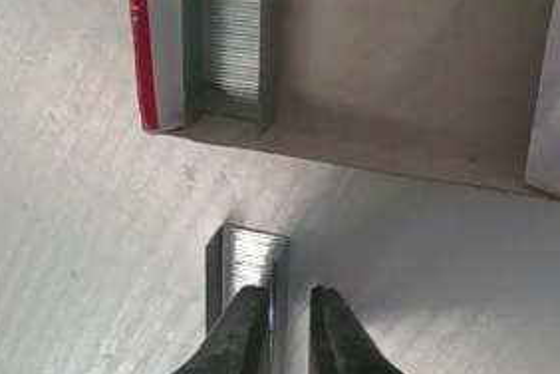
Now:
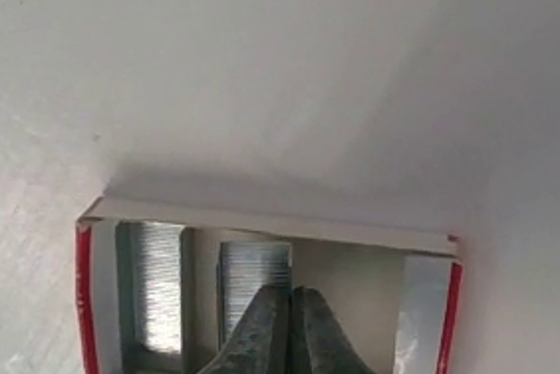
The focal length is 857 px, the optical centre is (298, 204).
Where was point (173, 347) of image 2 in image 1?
[250, 86]
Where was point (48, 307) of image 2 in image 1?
[100, 35]
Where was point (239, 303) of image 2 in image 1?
[339, 17]
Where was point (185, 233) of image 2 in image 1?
out of view
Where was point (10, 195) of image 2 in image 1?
out of view
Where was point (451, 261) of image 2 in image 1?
out of view
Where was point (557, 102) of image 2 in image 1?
out of view
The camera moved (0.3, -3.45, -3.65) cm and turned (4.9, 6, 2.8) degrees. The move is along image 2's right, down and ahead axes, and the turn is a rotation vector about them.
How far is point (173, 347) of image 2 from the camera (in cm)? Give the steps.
In image 1: (250, 86)
Lens distortion: small
Without the rotation = (250, 86) rotated by (-4.9, -6, -2.8) degrees = (156, 164)
Disparity in y = 164 - 347 = -183 px
Pixels from centre = 164 - 204 = -40 px
Depth = (focal length * move down - pixels from centre * move ahead) / disparity = (857 * (-3.45) - (-40) * (-3.65)) / (-183) = (-2956.65 - 146) / (-183) = -3102.65 / (-183) = 17.0 cm
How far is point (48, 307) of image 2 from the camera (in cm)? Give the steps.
In image 1: (100, 35)
Lens distortion: small
Without the rotation = (100, 35) rotated by (-4.9, -6, -2.8) degrees = (-1, 118)
Disparity in y = 118 - 307 = -189 px
Pixels from centre = 118 - 204 = -86 px
Depth = (focal length * move down - pixels from centre * move ahead) / disparity = (857 * (-3.45) - (-86) * (-3.65)) / (-189) = (-2956.65 - 313.9) / (-189) = -3270.55 / (-189) = 17.3 cm
